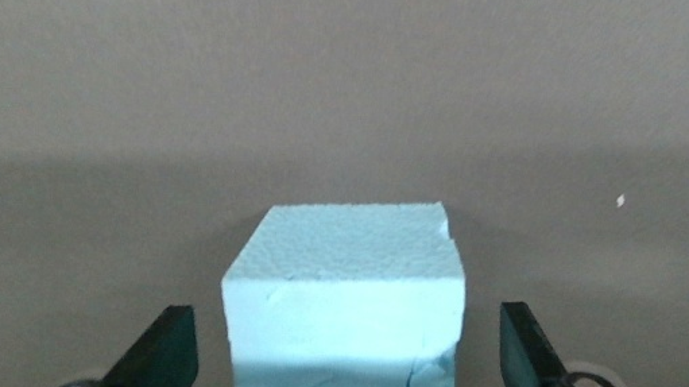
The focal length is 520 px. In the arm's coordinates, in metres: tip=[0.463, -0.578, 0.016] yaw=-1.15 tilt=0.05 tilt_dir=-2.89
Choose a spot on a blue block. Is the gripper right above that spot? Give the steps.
Blue block: pixel (347, 332)
Going straight down, the gripper lands at: (350, 338)
Gap right in the picture ≈ 0.002 m
Gap up in the picture ≈ 0.019 m
Picture right, in the arm's axes = (cos(yaw), sin(yaw)) = (cos(-1.15), sin(-1.15)) = (0.408, -0.913)
Picture up, in the arm's axes = (-sin(yaw), cos(yaw)) = (0.913, 0.408)
Move = gap right · picture right + gap up · picture up = 0.002 · (0.408, -0.913) + 0.019 · (0.913, 0.408) = (0.018, 0.006) m
New position = tip + move = (0.463, -0.578) + (0.018, 0.006) = (0.481, -0.572) m
Length of the move = √(0.018² + 0.006²) = 0.019 m
Lined up (within 0.02 m)? 0.019 < 0.02, so yes
